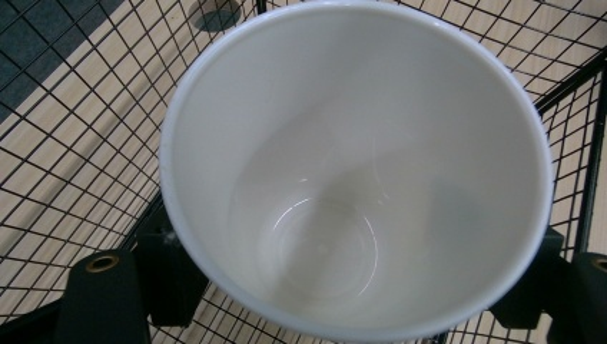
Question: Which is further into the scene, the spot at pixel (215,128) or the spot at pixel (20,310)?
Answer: The spot at pixel (20,310)

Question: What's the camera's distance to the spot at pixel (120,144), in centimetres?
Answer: Approximately 23.6 cm

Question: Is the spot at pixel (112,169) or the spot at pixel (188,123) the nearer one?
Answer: The spot at pixel (188,123)

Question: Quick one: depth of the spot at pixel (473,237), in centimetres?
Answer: Approximately 6.1 cm

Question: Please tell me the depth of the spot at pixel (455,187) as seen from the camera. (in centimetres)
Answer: Approximately 7.0 cm

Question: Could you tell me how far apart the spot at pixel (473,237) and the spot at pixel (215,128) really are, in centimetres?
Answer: Approximately 5.6 cm

